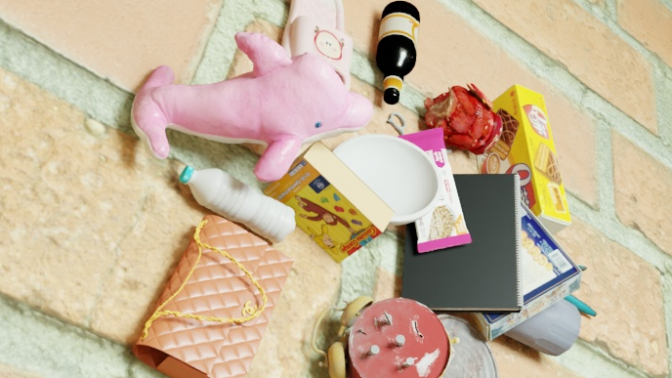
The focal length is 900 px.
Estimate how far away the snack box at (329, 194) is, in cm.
105.9
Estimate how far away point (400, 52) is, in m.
1.276
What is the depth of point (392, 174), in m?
1.127
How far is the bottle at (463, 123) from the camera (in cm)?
131.6
